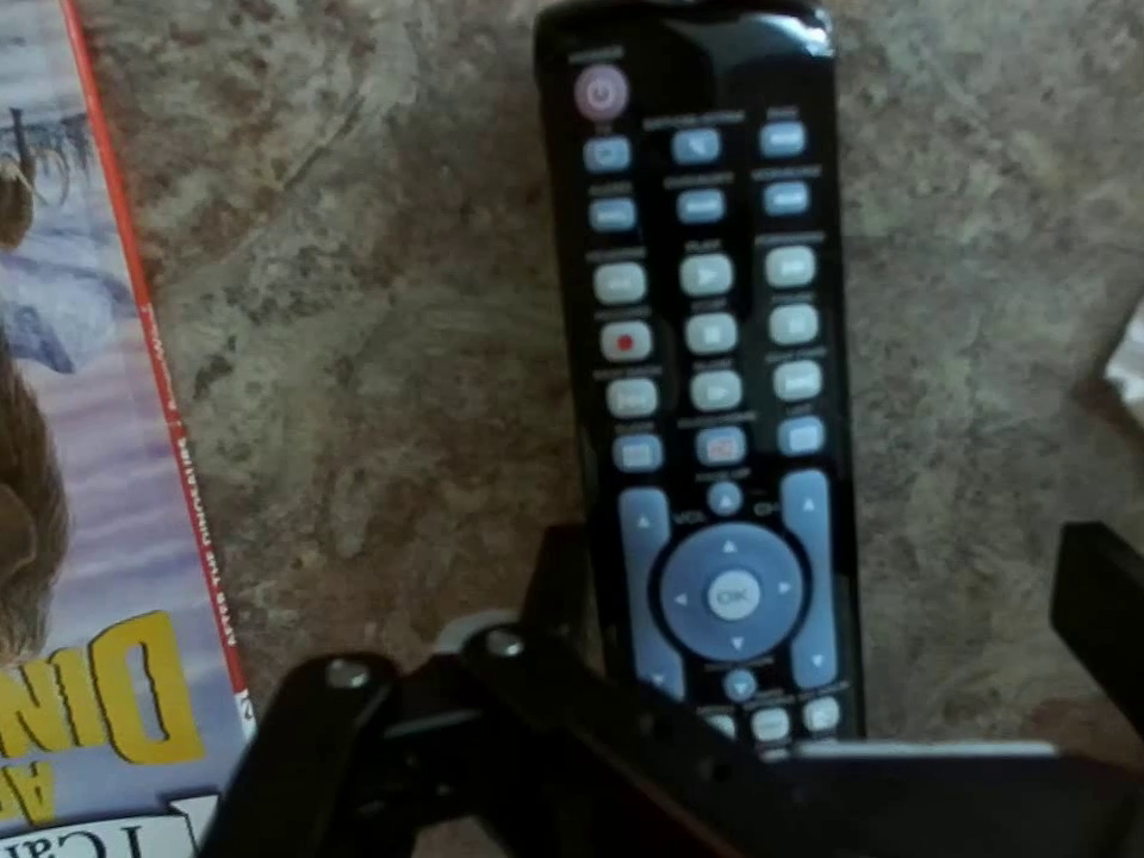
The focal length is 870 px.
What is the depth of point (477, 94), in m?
0.16
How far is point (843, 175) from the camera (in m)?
0.16
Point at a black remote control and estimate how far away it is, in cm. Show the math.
Pixel: (688, 85)
Edge pixels: (572, 377), (846, 365)
Apparent size = √((846 - 572)² + (377 - 365)²) = 274 px
Physical size ≈ 4.4 cm
Depth = focal length · physical size / apparent size = 870 · 4.4 / 274 = 14.0 cm
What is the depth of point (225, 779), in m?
0.18
